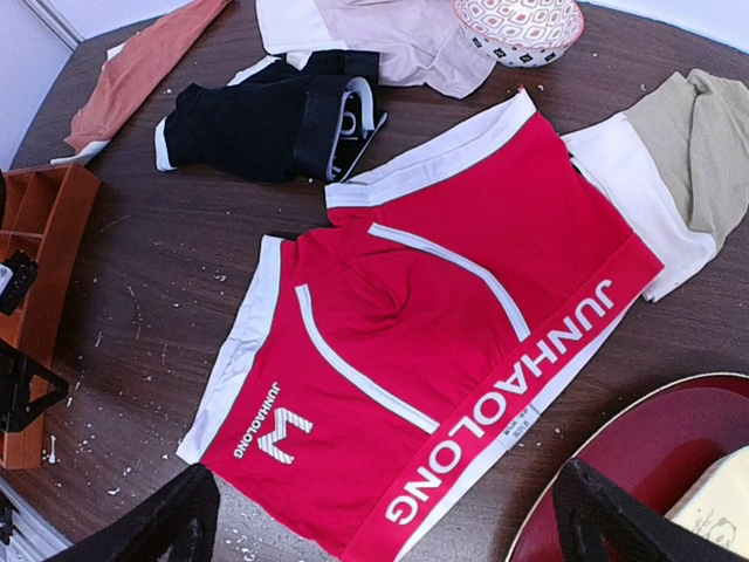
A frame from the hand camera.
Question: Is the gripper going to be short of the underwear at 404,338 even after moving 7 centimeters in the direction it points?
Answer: Yep

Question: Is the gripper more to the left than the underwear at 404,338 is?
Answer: Yep

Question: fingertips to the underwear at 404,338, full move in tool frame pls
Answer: Right: 1.4 centimeters / down: 5.3 centimeters / forward: 16.1 centimeters

